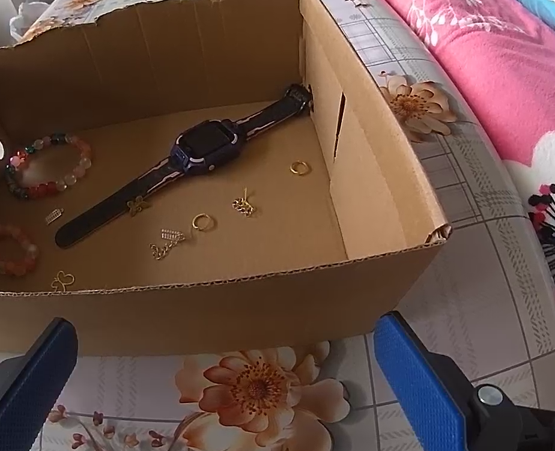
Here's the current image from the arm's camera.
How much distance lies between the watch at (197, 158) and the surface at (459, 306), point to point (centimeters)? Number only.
20.5
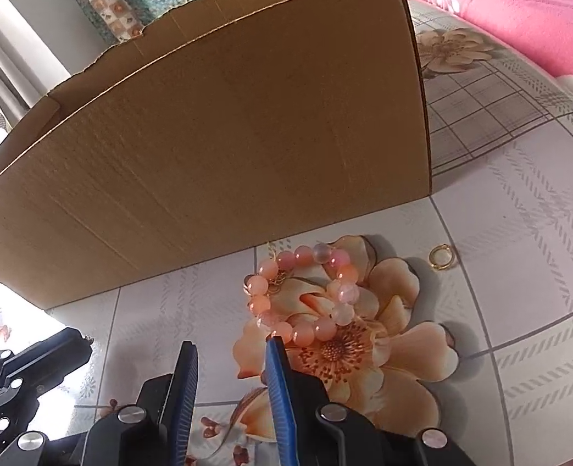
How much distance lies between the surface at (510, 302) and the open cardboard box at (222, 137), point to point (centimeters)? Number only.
13.5
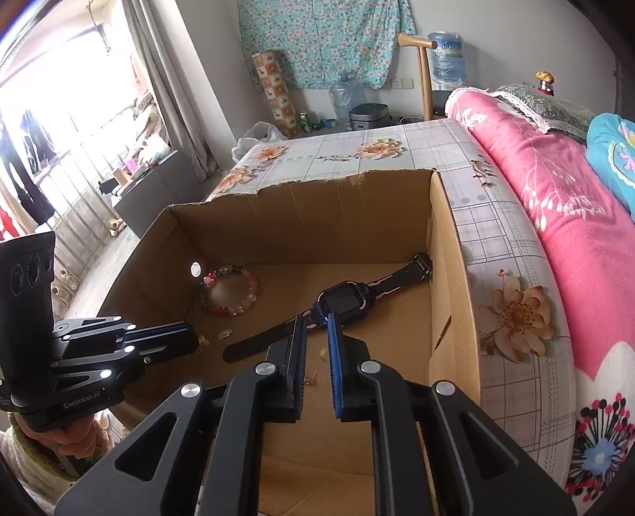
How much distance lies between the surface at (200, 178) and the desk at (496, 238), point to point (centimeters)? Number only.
190.4
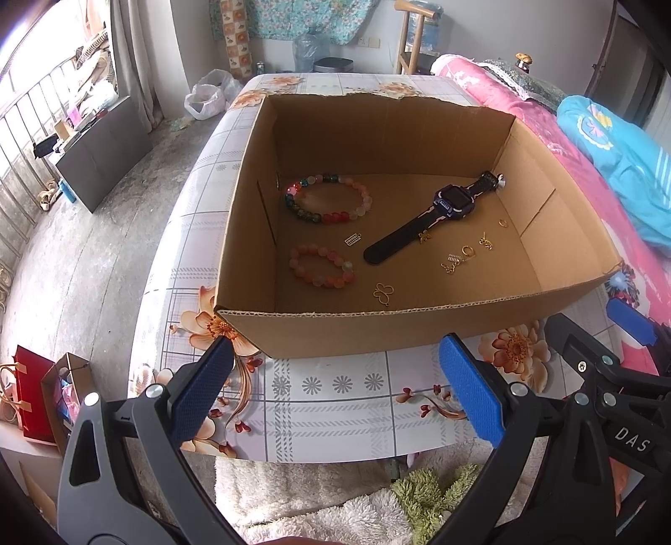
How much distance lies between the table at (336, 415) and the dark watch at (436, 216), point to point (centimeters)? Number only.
22.2
